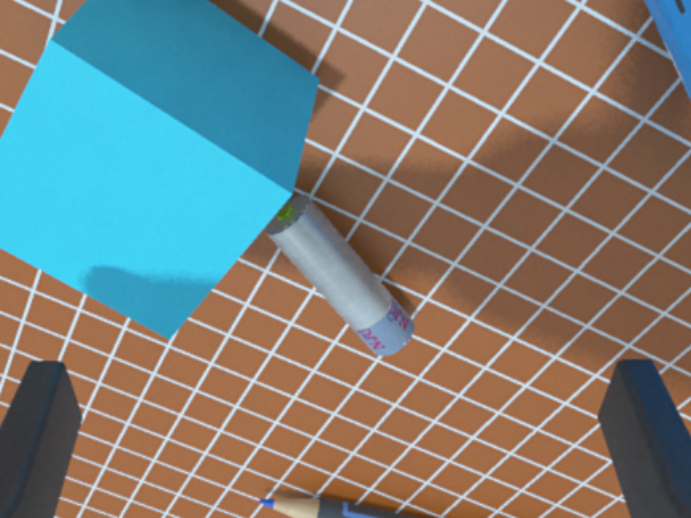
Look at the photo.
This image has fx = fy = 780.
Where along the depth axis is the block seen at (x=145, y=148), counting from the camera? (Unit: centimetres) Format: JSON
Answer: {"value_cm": 14.0}
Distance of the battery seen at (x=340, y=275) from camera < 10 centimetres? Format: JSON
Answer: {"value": false}
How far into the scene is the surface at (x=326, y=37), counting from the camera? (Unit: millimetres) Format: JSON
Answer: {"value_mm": 176}
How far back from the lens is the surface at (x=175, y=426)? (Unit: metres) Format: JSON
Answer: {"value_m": 0.265}
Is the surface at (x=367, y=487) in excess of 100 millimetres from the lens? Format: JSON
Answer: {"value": true}
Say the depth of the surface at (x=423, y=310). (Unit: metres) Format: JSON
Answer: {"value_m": 0.224}
